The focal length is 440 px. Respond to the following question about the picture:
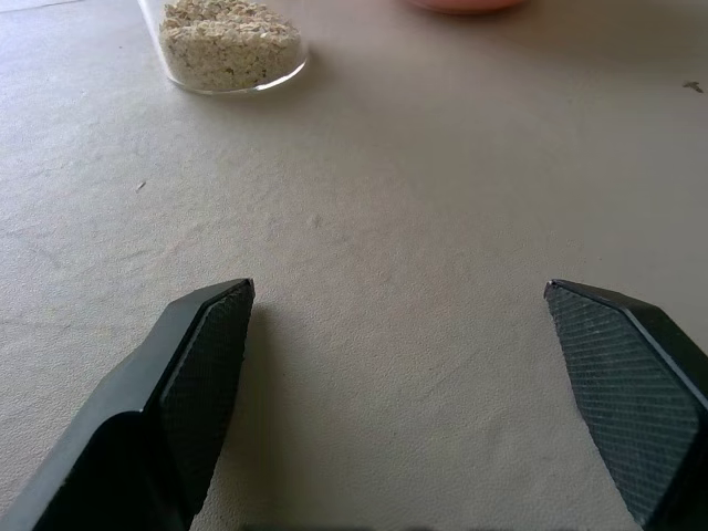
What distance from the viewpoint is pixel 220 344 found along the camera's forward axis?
7.9 cm

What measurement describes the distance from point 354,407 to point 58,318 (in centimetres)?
7.5

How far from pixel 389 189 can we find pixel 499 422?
0.07 m

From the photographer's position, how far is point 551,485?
0.09 meters

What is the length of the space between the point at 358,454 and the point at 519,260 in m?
0.07

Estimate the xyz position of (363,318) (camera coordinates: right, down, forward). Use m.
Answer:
(0.002, 0.012, 0.106)

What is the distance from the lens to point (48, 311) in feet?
0.35

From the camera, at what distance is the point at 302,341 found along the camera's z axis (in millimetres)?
102

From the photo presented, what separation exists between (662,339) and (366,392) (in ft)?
0.18

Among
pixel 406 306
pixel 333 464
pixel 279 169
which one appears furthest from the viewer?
pixel 279 169

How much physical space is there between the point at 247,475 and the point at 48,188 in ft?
0.36

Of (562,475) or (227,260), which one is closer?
(562,475)

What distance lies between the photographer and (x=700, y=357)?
0.06m

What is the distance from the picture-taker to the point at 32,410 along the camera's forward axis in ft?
0.30

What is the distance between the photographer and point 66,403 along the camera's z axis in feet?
0.30

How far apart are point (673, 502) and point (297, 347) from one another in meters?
0.07

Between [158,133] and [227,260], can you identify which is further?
[158,133]

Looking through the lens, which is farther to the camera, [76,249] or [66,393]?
[76,249]

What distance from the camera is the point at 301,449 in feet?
0.29

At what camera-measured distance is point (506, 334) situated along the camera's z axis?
0.10 m

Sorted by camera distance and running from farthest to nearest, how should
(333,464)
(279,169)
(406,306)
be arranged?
(279,169), (406,306), (333,464)

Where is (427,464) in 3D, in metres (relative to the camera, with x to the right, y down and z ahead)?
(0.015, 0.039, 0.086)

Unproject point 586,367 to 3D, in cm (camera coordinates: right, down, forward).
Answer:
(4.5, 1.9, 8.4)
